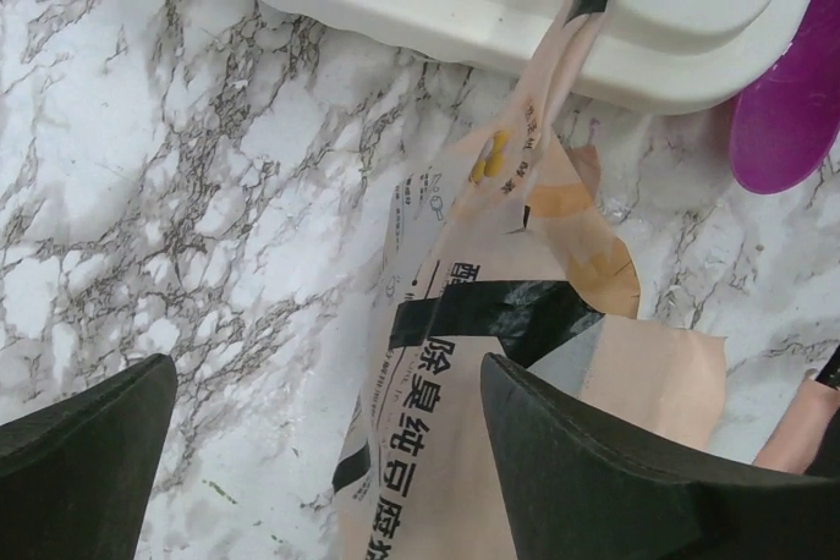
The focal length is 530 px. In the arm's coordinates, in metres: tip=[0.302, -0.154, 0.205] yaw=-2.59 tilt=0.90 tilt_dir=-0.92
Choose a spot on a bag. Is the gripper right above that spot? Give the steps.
Bag: at (510, 280)
Where the gripper would land: (374, 334)
Error right in the picture ≈ 0.055 m
Error up in the picture ≈ 0.025 m
Picture right, in the arm's axes = (cos(yaw), sin(yaw)) = (cos(-2.59), sin(-2.59)) = (-0.852, -0.524)
Picture up, in the arm's axes = (-sin(yaw), cos(yaw)) = (0.524, -0.852)
Move = error right × picture right + error up × picture up = 0.055 × (-0.852, -0.524) + 0.025 × (0.524, -0.852) = (-0.034, -0.050) m
Target = tip + move = (0.302, -0.154) + (-0.034, -0.050) = (0.268, -0.204) m
Distance to move = √((-0.034)² + (-0.050)²) = 0.060 m
Lined up (within 0.02 m)? 0.060 ≥ 0.02, so no
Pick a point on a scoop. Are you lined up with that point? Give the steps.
Scoop: at (791, 106)
Where the gripper would land: (374, 334)
Error right in the picture ≈ 0.221 m
Error up in the picture ≈ 0.120 m
Picture right, in the arm's axes = (cos(yaw), sin(yaw)) = (cos(-2.59), sin(-2.59)) = (-0.852, -0.524)
Picture up, in the arm's axes = (-sin(yaw), cos(yaw)) = (0.524, -0.852)
Move = error right × picture right + error up × picture up = 0.221 × (-0.852, -0.524) + 0.120 × (0.524, -0.852) = (-0.125, -0.218) m
Target = tip + move = (0.302, -0.154) + (-0.125, -0.218) = (0.177, -0.372) m
Distance to move = √((-0.125)² + (-0.218)²) = 0.251 m
Lined up (within 0.02 m)? 0.251 ≥ 0.02, so no
